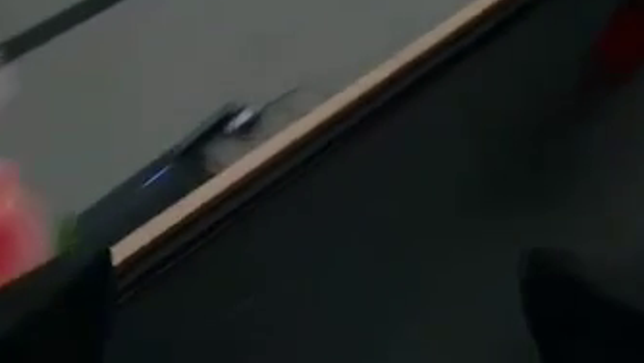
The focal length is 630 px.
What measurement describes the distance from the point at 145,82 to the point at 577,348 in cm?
161.2

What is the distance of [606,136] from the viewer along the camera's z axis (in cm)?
60.3

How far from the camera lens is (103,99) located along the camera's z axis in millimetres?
1562

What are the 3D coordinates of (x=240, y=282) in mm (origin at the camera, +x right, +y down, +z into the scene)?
(-67, 81, 500)

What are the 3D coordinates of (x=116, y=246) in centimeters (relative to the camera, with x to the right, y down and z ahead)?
(-16.7, 5.2, 49.5)

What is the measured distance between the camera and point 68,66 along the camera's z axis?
159.8 cm

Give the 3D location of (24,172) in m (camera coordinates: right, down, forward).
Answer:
(-0.718, -0.021, 1.444)

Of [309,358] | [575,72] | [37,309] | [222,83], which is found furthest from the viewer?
[222,83]

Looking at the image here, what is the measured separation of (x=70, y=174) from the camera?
1458 mm

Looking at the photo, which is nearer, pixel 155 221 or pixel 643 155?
pixel 155 221

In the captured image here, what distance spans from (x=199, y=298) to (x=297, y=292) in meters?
0.078

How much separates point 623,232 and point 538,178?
8.2 cm

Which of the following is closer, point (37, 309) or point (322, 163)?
point (37, 309)

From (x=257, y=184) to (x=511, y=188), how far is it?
0.225 m

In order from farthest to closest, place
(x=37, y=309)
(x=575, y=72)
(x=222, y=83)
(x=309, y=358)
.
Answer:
1. (x=222, y=83)
2. (x=575, y=72)
3. (x=309, y=358)
4. (x=37, y=309)

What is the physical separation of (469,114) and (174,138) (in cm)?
106.4

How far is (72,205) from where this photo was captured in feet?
4.666

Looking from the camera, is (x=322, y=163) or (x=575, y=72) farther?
(x=575, y=72)

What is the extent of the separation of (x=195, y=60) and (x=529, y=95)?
1.186m

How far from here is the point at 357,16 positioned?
177.1cm

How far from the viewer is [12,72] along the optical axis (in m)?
1.570

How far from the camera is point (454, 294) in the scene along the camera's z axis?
515 millimetres

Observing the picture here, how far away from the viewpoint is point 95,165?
1.476 metres
